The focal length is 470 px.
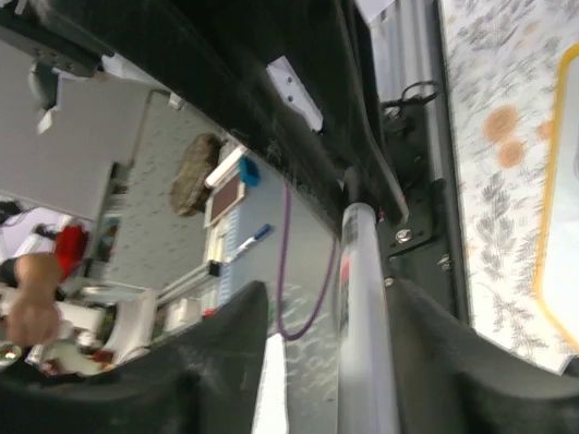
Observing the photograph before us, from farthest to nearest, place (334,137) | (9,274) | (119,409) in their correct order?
(9,274)
(334,137)
(119,409)

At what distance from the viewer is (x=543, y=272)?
12.62 inches

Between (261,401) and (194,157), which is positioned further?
(194,157)

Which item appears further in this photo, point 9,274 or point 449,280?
point 9,274

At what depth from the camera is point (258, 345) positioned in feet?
0.426

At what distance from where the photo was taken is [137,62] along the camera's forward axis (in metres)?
0.125

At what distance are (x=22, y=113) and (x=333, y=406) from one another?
219.3 cm

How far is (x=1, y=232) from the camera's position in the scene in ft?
9.292

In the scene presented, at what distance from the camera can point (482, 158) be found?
46.9 cm

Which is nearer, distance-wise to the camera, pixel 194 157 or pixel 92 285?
pixel 194 157

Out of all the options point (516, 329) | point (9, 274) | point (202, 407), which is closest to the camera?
point (202, 407)

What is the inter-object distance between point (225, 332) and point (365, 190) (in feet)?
0.249

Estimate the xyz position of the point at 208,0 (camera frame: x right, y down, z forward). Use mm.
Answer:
(-21, -57, 128)

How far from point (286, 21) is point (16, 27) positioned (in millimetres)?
334

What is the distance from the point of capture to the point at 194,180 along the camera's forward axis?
169.6 cm

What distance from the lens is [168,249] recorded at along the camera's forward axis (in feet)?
7.818

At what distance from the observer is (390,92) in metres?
0.637

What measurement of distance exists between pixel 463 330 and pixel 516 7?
0.519 metres

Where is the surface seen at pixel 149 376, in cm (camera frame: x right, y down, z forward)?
(-2.1, 2.5, 7.4)

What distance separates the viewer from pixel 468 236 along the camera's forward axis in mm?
454

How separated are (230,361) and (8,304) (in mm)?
981

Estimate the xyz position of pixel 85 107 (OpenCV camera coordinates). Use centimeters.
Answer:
(-97.3, -52.5, 236.6)

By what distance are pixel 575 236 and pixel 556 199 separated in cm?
2.5
